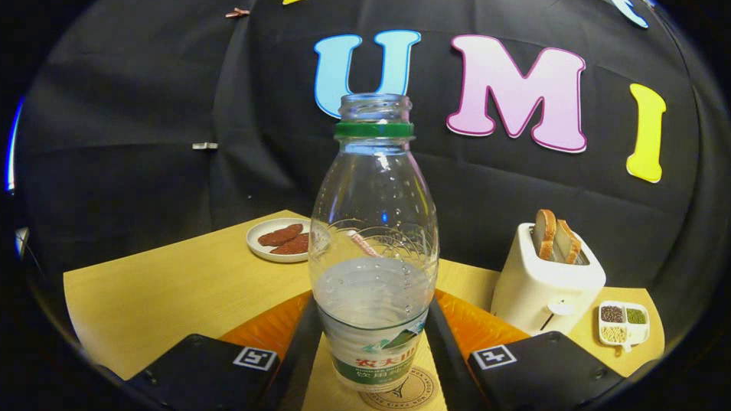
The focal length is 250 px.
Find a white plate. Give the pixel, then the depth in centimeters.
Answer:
(279, 240), 53.7 centimeters

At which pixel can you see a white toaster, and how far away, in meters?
(546, 282), 0.206 meters

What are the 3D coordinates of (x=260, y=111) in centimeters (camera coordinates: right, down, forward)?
(-39.4, -39.3, 81.3)

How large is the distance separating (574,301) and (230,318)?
459 millimetres

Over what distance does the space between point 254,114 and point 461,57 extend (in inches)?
29.84

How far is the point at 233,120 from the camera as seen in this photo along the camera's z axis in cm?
84.0

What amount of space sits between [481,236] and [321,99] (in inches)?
24.09

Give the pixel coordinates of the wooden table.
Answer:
[185,289]

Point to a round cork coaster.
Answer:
(407, 395)

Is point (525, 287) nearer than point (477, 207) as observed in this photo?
Yes

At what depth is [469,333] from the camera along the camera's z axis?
0.090 metres

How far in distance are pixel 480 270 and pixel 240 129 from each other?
95.9 centimetres

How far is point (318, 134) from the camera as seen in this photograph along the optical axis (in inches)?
27.86

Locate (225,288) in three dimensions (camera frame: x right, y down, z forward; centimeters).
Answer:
(-24.8, 17.2, 37.2)

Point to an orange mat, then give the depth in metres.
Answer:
(265, 327), 0.097 metres

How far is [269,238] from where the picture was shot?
1.782ft

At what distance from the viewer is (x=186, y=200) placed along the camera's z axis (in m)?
0.842

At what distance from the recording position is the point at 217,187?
2.970 ft

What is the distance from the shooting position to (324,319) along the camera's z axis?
0.112 m

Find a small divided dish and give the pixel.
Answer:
(623, 324)

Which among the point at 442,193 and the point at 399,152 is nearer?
the point at 399,152

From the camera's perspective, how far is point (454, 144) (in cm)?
52.1

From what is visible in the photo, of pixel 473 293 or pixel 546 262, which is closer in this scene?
pixel 546 262
